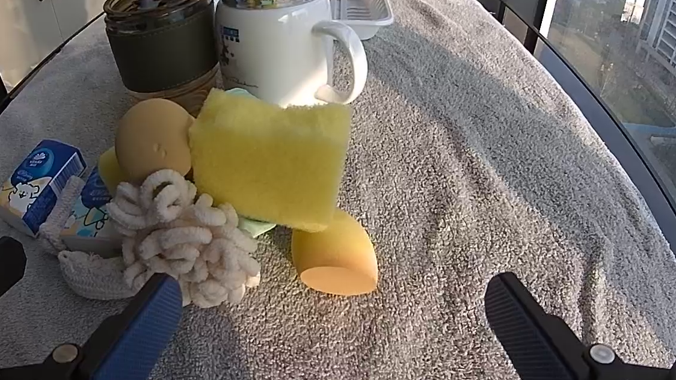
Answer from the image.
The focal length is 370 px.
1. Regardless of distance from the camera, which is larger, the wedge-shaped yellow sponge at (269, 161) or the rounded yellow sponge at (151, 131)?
the wedge-shaped yellow sponge
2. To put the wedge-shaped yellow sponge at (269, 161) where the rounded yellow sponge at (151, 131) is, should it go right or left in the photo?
left
